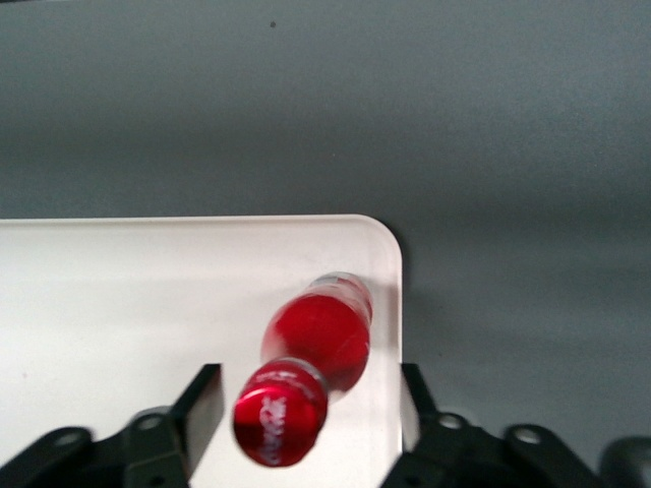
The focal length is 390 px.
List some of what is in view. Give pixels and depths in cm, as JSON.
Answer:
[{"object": "bottle", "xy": [318, 342], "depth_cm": 15.4}]

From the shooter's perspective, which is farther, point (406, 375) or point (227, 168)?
point (227, 168)

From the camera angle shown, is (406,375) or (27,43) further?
(27,43)

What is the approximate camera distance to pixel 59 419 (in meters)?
0.315

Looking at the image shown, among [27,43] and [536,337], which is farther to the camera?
[27,43]

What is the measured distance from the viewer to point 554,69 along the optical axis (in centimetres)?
28.2

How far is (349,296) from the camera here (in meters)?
0.210

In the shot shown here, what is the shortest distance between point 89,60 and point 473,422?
410 millimetres

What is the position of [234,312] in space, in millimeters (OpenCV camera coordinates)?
(-74, 53, 302)

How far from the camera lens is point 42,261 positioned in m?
0.314

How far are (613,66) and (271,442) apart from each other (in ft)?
1.093

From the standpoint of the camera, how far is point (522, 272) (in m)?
0.286

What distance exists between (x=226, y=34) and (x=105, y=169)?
14.3 cm

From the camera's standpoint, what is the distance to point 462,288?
29.0cm

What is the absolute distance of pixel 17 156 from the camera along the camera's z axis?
0.315 metres

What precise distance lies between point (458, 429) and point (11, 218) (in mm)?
371

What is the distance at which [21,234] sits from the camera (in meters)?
0.315

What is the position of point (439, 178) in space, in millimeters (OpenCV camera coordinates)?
(81, -49, 290)
